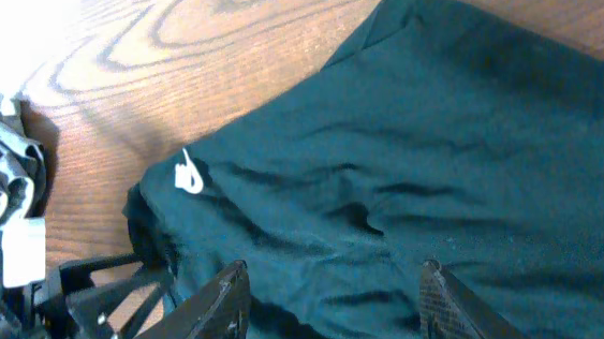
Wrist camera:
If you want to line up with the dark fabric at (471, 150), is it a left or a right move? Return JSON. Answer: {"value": "right"}
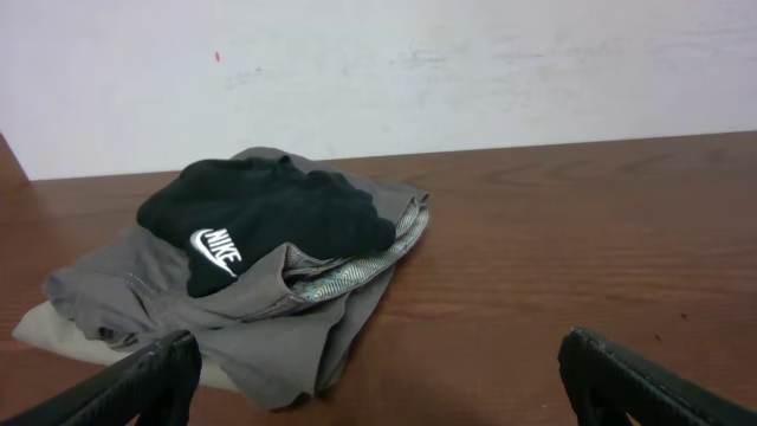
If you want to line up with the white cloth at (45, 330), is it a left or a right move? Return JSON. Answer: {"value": "left"}
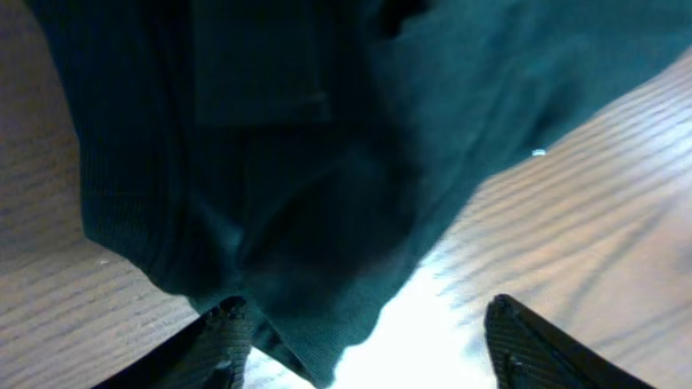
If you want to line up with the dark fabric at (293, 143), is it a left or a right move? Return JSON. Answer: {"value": "left"}
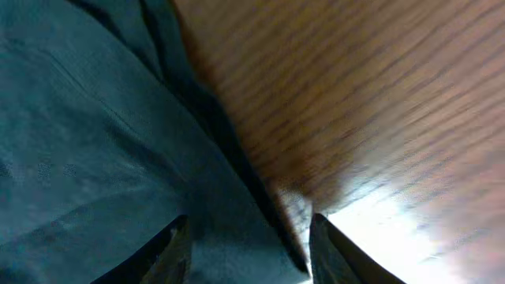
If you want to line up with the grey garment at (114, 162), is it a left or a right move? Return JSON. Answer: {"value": "left"}
